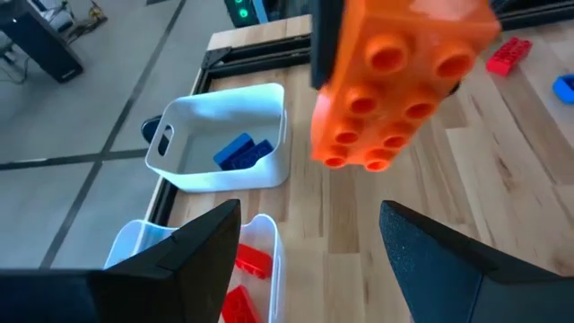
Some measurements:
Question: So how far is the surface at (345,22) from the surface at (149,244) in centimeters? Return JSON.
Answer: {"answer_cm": 36.2}

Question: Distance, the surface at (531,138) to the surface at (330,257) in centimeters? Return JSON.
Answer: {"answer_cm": 29.6}

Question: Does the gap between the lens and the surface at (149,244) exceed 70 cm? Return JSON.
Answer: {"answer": false}

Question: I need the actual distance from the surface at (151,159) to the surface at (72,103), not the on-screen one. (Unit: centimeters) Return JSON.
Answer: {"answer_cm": 250.2}

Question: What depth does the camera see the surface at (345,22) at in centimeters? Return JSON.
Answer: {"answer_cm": 7.5}

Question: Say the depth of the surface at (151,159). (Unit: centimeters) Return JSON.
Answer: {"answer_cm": 39.9}

